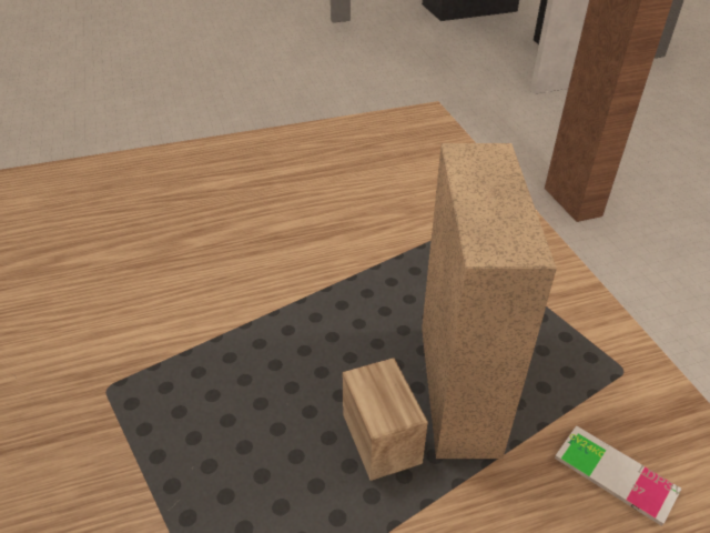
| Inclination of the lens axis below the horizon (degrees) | 42 |
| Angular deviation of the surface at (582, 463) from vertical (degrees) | 89 |
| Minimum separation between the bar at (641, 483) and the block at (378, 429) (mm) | 100 |
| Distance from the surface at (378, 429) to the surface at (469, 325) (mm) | 105 |
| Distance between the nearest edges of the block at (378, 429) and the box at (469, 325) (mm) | 12 |
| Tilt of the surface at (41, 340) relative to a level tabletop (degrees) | 0 |
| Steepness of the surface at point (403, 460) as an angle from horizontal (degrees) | 90 |
